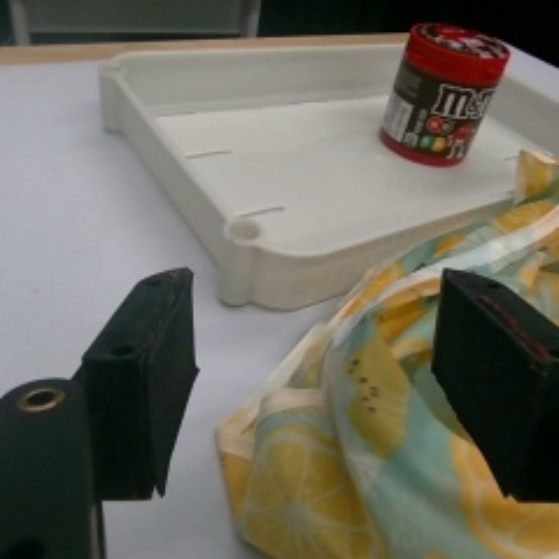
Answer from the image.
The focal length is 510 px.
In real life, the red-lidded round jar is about 8.7 cm long.
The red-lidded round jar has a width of 6.0 cm.
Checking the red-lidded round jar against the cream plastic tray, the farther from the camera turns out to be the cream plastic tray.
